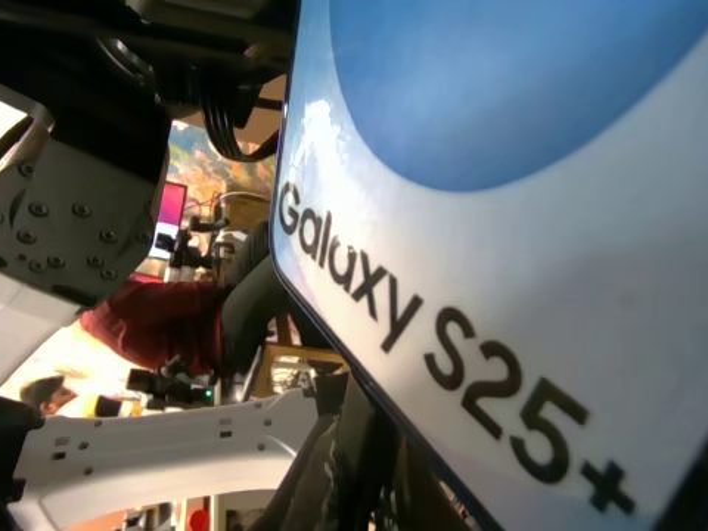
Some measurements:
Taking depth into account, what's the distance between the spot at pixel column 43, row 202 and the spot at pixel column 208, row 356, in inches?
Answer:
~65.7 inches
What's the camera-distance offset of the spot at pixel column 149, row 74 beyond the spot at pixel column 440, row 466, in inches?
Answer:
The gap is 4.1 inches.
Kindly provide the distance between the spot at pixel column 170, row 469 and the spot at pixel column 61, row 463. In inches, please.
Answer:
My estimate is 2.6 inches.
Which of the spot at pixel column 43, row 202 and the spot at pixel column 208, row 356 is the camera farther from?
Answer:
I think the spot at pixel column 208, row 356.
